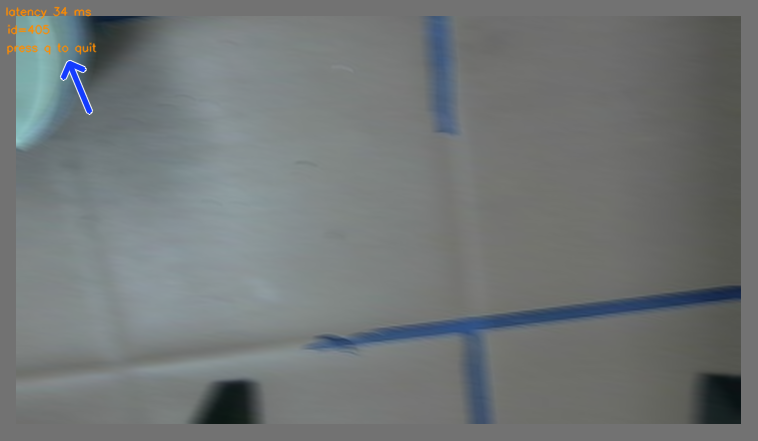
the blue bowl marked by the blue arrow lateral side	left
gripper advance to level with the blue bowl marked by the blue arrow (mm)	233
